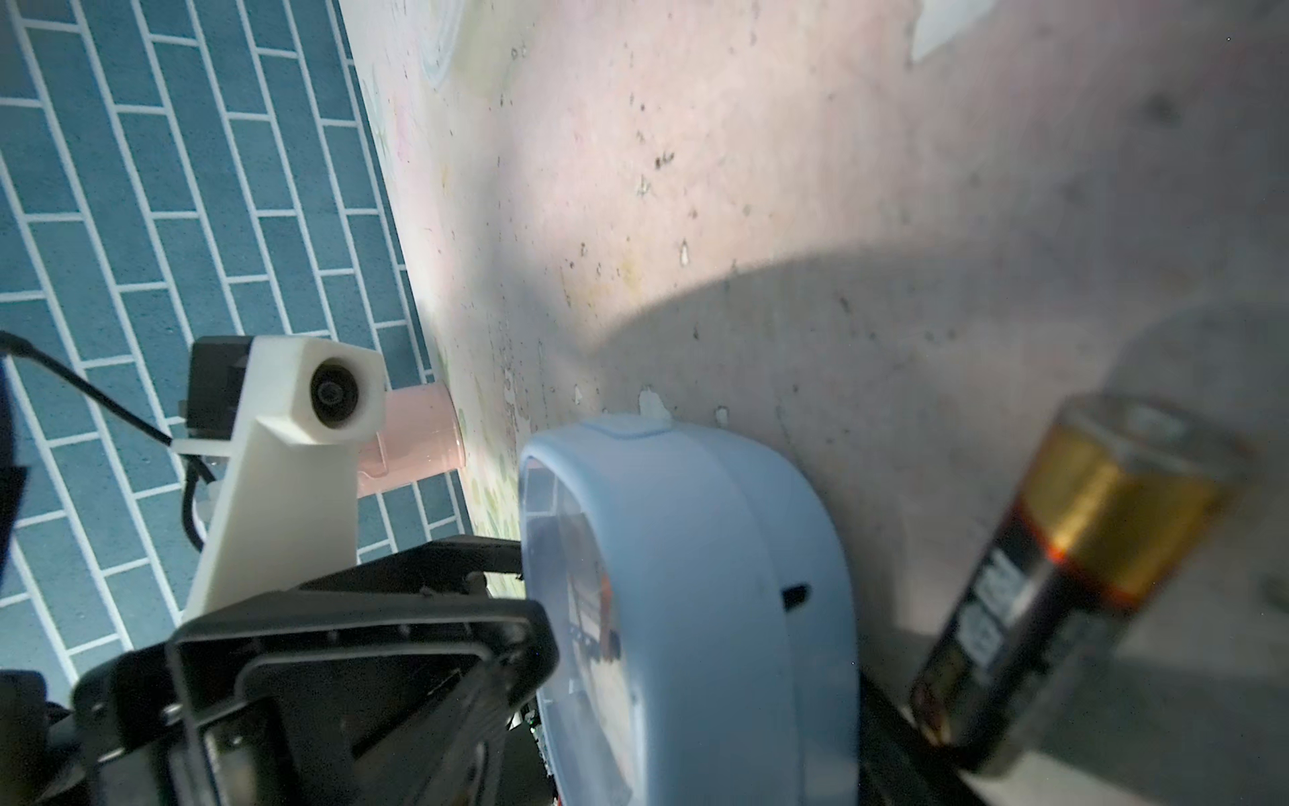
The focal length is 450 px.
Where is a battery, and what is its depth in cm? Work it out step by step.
Pixel: (1004, 690)
Endpoints: (923, 734), (1179, 411)
Apparent size = √((1179 - 923)² + (734 - 411)²) = 412 px
Real size ≈ 4.9 cm
Depth = focal length · real size / apparent size = 450 · 4.9 / 412 = 5.4 cm
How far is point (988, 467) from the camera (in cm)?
6.2
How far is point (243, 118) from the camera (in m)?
0.479
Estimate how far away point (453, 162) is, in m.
0.243
